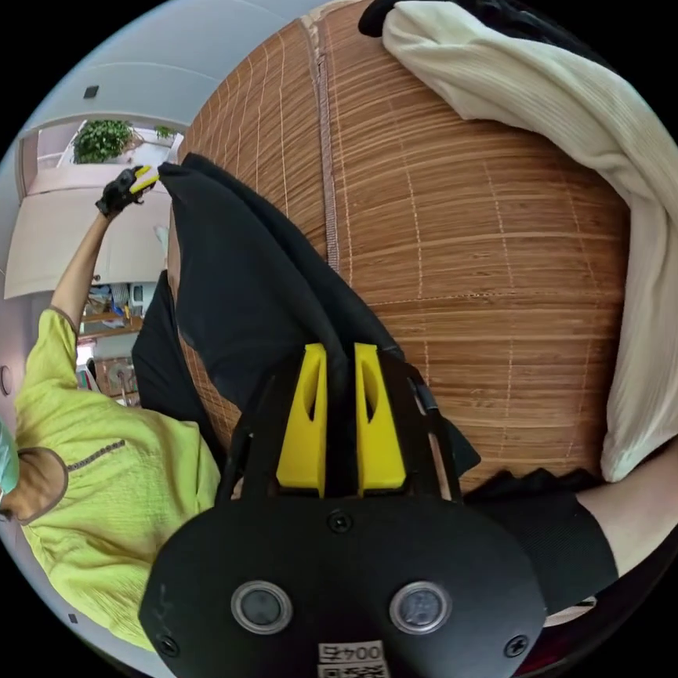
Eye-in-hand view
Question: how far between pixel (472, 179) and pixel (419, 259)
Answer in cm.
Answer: 9.3 cm

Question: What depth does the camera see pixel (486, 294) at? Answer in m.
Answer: 0.156 m

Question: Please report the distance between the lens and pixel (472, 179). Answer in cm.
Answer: 14.4 cm

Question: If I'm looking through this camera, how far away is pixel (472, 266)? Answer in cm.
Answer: 15.9 cm

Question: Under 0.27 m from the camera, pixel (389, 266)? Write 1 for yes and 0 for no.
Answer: 1

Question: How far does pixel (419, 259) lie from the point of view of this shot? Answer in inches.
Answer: 7.3 in

